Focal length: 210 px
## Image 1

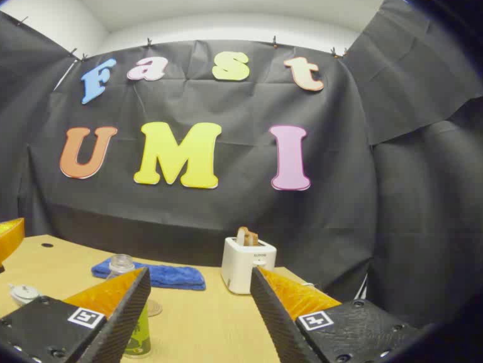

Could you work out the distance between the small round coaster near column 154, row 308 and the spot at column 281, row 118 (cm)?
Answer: 94.4 cm.
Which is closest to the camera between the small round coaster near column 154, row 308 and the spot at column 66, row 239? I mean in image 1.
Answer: The small round coaster near column 154, row 308.
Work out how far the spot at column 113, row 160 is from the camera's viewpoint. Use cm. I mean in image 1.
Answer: 77.3 cm.
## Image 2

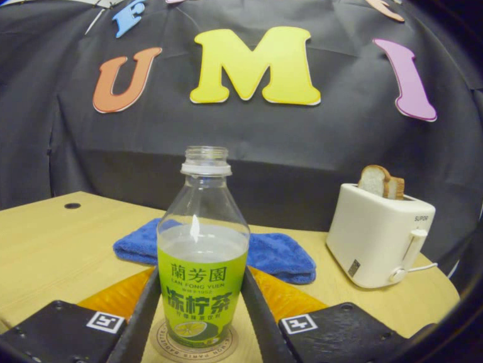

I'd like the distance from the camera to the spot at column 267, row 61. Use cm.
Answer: 47.7 cm.
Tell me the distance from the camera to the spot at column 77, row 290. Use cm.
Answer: 17.9 cm.
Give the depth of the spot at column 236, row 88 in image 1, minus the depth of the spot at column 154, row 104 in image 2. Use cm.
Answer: 38.9 cm.
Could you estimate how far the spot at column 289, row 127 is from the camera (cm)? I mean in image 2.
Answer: 48.5 cm.
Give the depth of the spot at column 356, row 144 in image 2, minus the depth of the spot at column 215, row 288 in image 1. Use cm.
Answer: -10.5 cm.
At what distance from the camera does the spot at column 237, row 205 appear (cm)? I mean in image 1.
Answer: 78.7 cm.
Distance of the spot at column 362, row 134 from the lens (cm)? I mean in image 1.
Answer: 85.5 cm.
